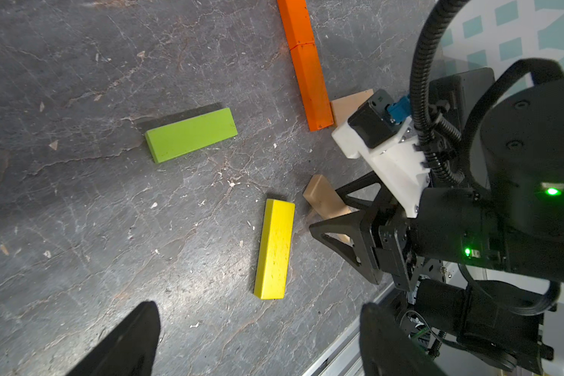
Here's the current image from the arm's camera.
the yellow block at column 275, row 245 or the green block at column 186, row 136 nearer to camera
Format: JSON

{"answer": "green block"}

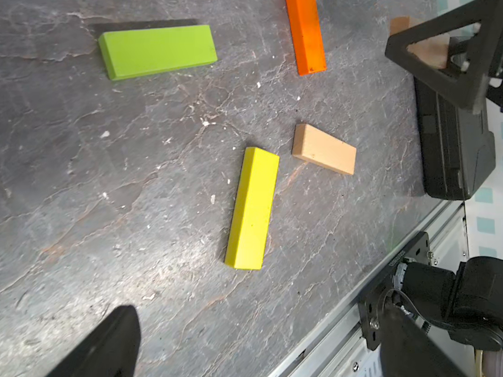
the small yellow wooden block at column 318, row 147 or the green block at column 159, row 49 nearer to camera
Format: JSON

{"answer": "green block"}

